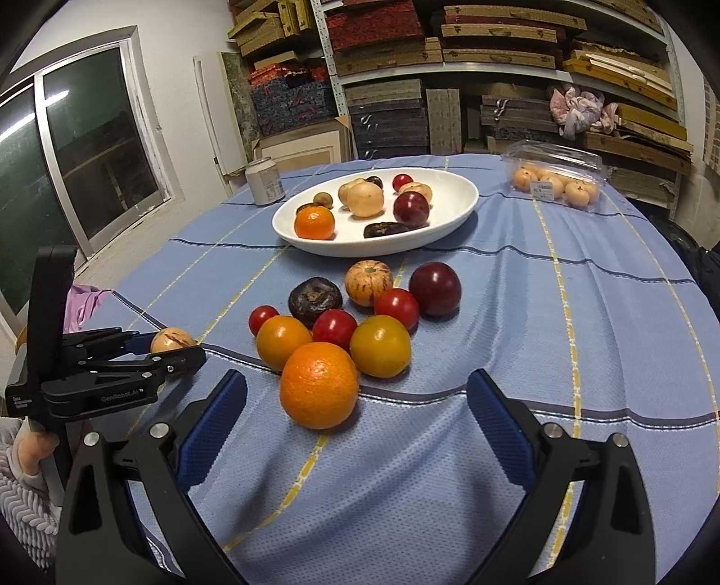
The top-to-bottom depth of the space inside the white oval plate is 32 mm.
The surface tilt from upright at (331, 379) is 56°.
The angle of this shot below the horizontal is 38°.
